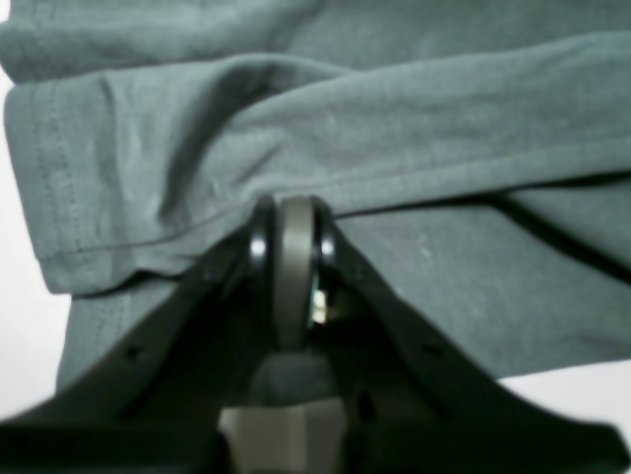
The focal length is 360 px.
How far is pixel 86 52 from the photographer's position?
0.113 m

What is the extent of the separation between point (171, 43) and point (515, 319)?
14.7 cm

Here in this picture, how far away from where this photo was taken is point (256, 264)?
0.093 m

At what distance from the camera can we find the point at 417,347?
0.066 m

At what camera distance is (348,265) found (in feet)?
0.294

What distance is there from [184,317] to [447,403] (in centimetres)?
4.9

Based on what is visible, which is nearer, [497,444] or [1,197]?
[497,444]

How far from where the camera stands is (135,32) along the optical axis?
11.5 centimetres

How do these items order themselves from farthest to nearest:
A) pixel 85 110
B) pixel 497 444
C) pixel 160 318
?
pixel 85 110, pixel 160 318, pixel 497 444

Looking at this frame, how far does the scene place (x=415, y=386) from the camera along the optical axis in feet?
0.201

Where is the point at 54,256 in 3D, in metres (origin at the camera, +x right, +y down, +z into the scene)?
(-0.084, 0.006, 0.108)

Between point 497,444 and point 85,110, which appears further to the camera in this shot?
point 85,110

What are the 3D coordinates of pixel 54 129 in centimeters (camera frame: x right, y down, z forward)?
(-8.4, -3.5, 10.9)

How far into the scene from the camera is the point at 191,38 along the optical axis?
11.6cm

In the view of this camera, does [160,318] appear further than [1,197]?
No

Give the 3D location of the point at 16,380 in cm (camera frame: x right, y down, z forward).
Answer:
(-11.0, 5.3, 12.1)

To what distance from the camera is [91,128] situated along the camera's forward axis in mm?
111

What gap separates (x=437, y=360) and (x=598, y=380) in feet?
0.377

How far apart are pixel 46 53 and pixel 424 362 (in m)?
0.146

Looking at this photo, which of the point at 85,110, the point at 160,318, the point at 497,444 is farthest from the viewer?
the point at 85,110

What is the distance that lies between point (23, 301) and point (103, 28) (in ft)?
0.325

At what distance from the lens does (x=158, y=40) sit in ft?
0.380

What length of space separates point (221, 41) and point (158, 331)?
0.320 ft
